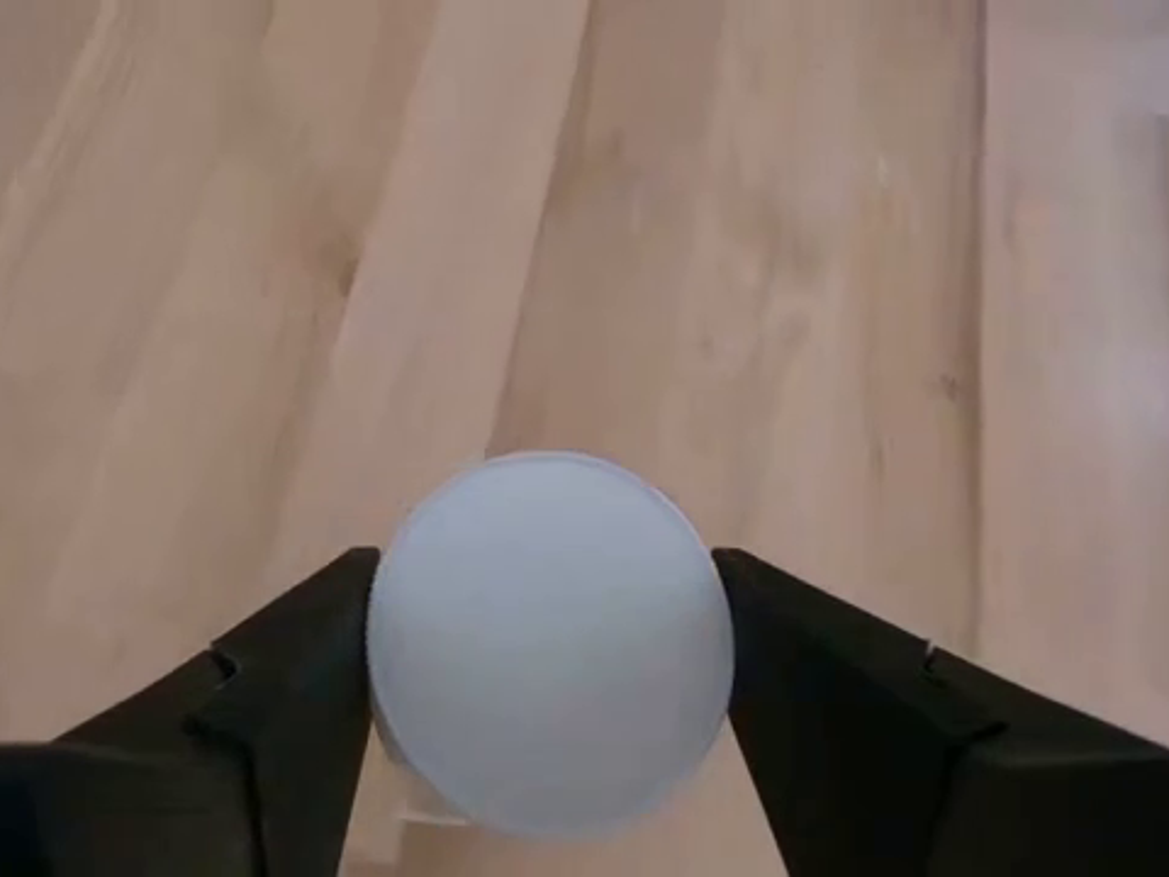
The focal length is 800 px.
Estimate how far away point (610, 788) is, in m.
0.088
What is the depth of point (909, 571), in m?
0.212
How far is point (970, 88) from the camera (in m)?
0.268
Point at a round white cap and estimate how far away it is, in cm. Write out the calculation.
Pixel: (546, 624)
Opposite edges: (368, 644), (731, 644)
Apparent span = 731 - 368 = 363 px
Physical span ≈ 4.2 cm
Depth = focal length · physical span / apparent span = 800 · 4.2 / 363 = 9.3 cm
